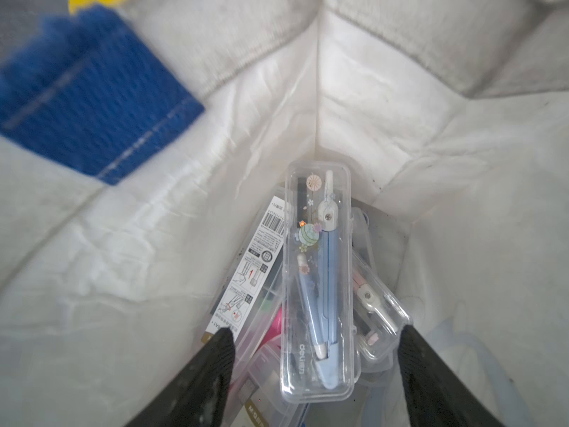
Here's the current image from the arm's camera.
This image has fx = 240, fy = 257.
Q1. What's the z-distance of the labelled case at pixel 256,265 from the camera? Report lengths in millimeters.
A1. 178 mm

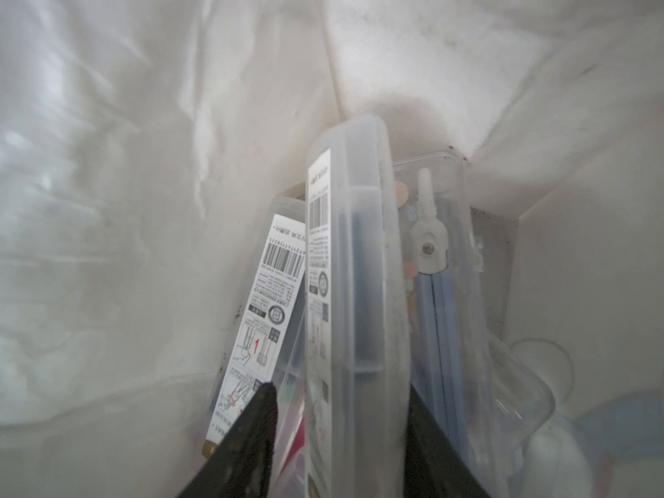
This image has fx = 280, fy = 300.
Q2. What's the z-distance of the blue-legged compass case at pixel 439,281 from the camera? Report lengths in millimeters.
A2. 98 mm

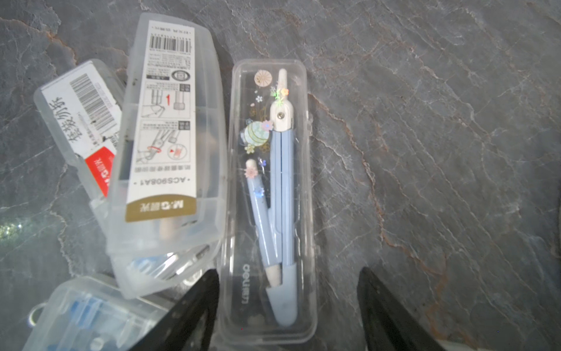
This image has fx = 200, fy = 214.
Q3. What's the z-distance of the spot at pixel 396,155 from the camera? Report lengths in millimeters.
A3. 132 mm

